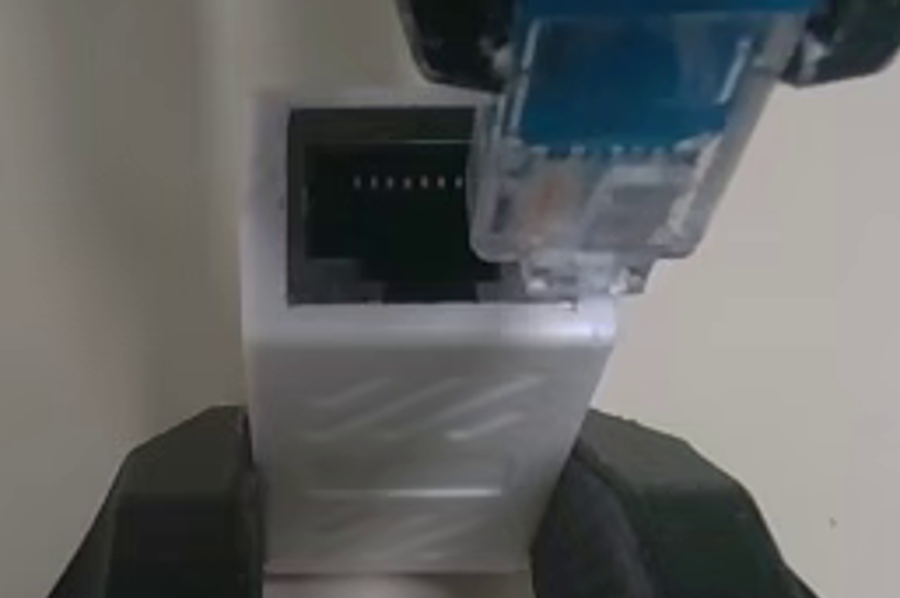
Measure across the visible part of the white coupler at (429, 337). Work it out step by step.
Physical size: about 2.0 cm
Edge pixels: (246, 337), (614, 337)
Size in the image = 614 - 246 = 368 px
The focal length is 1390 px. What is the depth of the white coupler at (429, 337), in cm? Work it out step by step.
Distance from the camera = focal length * physical size / size in the image = 1390 * 2.0 / 368 = 7.6 cm
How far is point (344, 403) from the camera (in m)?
0.079
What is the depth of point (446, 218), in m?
0.074
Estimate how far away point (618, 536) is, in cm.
7.6
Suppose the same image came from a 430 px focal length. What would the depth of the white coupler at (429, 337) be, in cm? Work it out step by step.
Distance from the camera = focal length * physical size / size in the image = 430 * 2.0 / 368 = 2.3 cm
